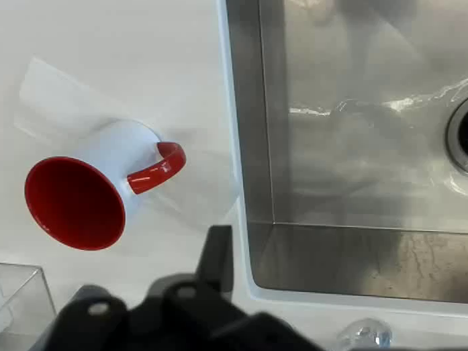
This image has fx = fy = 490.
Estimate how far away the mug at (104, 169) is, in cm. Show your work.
Real size ≈ 12.9 cm
Opposite edges: (48, 233), (144, 126)
Apparent size = √((144 − 48)² + (233 − 126)²) = 144 px
Distance from the camera = focal length × real size / apparent size = 490 × 12.9 / 144 = 43.9 cm
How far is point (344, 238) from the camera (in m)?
0.68
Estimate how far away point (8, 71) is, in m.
0.48
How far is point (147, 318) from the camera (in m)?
0.11
